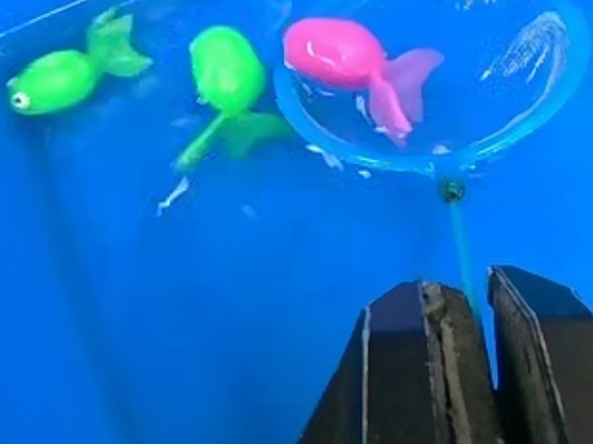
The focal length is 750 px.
[INFO] depth reading for the green fish at (227, 79): 181 millimeters.
[INFO] point (420, 54) depth estimate: 167 millimeters.
[INFO] real distance the green fish at (227, 79) to point (193, 279): 48 millimeters.
[INFO] point (285, 117)-point (544, 319) closer to camera: Point (544, 319).
[INFO] point (50, 121) depth beyond point (546, 98): 42 millimeters.
